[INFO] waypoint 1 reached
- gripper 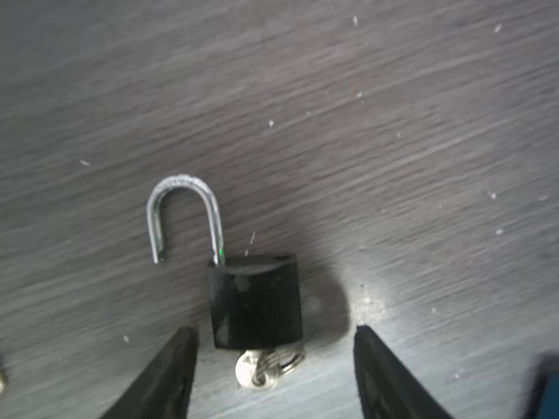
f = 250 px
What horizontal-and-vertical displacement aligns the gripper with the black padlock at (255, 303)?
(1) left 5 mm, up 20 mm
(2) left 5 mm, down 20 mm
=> (1) left 5 mm, up 20 mm
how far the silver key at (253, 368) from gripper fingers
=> 12 mm
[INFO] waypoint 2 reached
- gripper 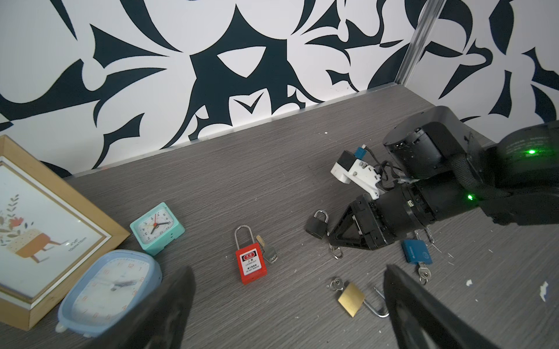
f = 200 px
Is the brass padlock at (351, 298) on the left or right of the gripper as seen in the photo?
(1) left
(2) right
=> (2) right
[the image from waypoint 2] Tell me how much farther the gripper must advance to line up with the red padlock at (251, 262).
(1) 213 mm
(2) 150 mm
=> (2) 150 mm
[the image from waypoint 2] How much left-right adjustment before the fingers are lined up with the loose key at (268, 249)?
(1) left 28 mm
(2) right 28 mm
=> (1) left 28 mm
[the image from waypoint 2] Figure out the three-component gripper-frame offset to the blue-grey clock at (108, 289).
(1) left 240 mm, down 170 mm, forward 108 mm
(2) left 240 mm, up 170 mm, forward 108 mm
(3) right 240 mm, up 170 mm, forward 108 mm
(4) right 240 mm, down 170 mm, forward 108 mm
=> (1) left 240 mm, down 170 mm, forward 108 mm
